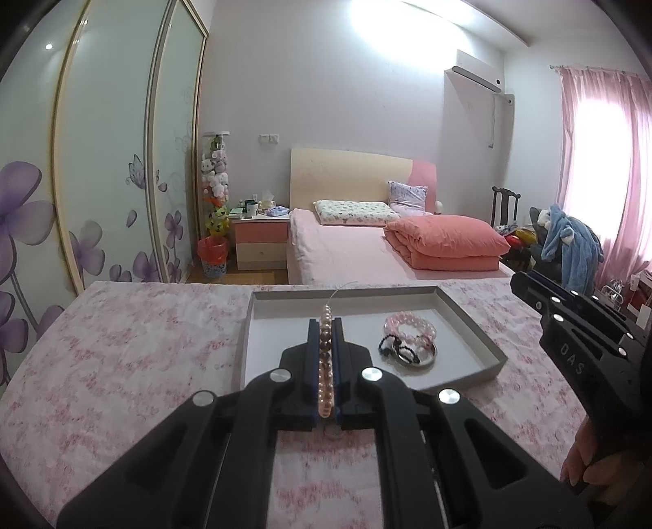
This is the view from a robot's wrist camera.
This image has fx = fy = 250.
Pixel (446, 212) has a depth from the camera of 2.57 metres.
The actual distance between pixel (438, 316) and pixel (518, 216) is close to 2.95 metres.
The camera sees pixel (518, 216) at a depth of 2.31 metres.
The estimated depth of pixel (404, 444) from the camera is 0.05 metres.
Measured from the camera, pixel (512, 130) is 2.16 metres away.
